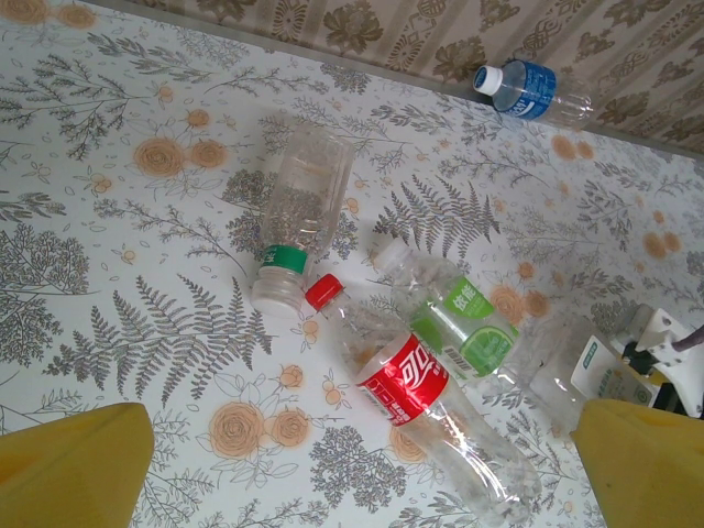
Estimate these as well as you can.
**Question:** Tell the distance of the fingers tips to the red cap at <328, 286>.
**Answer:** 0.249 metres.

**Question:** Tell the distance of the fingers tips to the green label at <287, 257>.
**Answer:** 0.249 metres.

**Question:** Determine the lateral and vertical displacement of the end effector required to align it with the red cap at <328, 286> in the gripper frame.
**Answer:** 0.024 metres left and 0.092 metres down.

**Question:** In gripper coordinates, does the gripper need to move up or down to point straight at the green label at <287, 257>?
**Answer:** Down.

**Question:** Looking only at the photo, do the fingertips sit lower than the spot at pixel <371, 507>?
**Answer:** No.

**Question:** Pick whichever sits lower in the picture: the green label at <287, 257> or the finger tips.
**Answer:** The finger tips.

